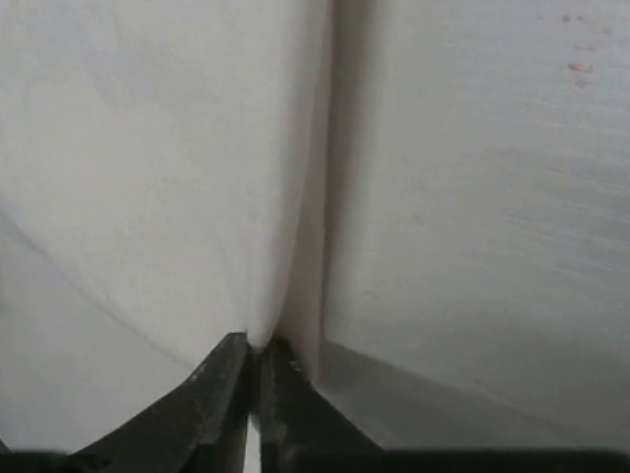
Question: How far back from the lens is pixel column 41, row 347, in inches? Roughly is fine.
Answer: Roughly 12in

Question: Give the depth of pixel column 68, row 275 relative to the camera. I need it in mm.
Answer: Roughly 240mm

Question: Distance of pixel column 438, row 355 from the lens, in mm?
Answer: Roughly 126mm

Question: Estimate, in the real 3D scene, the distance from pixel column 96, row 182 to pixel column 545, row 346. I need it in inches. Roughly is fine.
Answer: Roughly 6in

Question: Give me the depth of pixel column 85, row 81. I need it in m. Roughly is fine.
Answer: Roughly 0.20m

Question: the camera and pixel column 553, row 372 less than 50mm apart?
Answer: No

